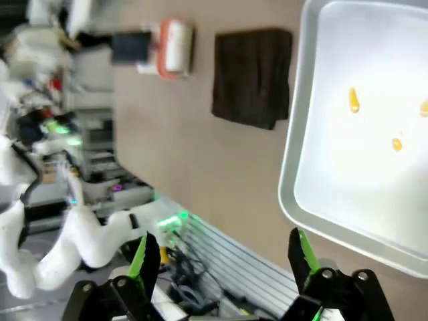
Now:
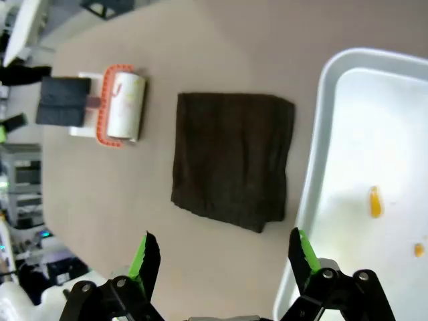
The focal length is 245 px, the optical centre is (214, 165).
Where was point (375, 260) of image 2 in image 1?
[361, 151]
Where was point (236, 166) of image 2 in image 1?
[253, 80]
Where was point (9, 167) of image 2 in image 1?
[82, 128]
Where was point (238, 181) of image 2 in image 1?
[255, 91]
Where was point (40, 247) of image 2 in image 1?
[111, 200]
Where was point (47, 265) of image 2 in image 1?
hidden
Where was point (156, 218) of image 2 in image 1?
[202, 131]
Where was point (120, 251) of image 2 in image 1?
[174, 165]
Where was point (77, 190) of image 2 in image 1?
[144, 123]
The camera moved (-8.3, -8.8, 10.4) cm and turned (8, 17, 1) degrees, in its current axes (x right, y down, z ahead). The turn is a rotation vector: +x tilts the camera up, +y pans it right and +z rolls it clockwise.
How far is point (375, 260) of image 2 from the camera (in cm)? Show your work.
Same point in image 1: (361, 151)
Lens distortion: too large to triangulate
Depth by eye ≈ 22.4 cm
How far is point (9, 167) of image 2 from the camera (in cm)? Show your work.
Same point in image 1: (82, 128)
Lens distortion: too large to triangulate
Depth by eye ≈ 147.9 cm
